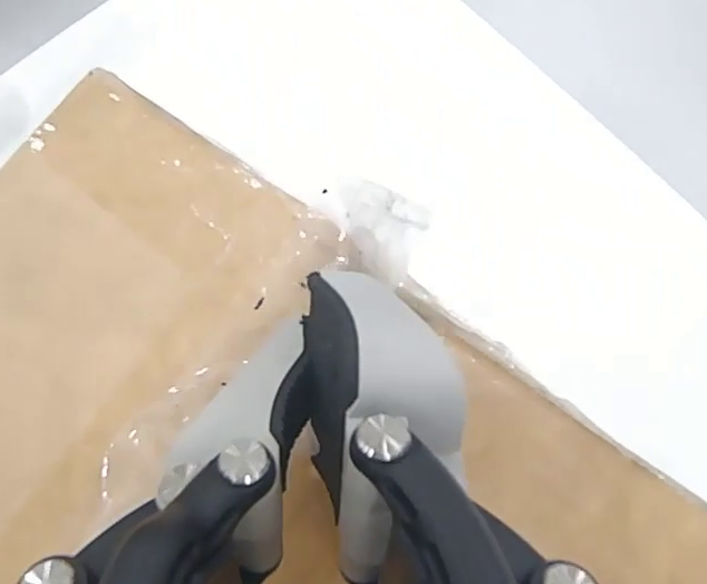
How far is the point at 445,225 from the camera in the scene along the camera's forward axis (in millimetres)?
331

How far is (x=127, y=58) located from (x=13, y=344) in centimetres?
31.7

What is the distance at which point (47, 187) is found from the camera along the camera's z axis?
16.0 cm

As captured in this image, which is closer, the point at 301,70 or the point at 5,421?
the point at 5,421

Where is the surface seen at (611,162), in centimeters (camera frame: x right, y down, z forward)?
(15.8, -8.1, 33.5)

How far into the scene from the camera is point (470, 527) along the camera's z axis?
2.78 inches

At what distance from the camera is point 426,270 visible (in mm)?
322

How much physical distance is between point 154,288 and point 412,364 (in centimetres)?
8.9

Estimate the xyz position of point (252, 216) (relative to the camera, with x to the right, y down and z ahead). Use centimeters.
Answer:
(-3.1, -2.2, 15.3)

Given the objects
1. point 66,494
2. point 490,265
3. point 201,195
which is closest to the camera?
point 66,494

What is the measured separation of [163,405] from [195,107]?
0.940ft

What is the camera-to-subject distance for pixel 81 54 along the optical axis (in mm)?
392

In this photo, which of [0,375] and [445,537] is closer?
[445,537]

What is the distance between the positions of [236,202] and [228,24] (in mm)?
295

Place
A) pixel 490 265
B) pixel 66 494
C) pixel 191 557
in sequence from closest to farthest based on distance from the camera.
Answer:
pixel 191 557, pixel 66 494, pixel 490 265

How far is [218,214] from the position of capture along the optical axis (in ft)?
0.507

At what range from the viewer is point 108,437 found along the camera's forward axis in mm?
136

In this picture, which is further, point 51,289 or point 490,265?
point 490,265

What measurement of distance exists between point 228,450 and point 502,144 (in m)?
0.310

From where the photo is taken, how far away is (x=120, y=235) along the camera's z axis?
153mm

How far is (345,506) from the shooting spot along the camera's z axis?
0.279 ft

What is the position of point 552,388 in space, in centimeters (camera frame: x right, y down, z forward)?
(10.7, 5.3, 29.4)

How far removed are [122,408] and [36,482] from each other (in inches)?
1.11
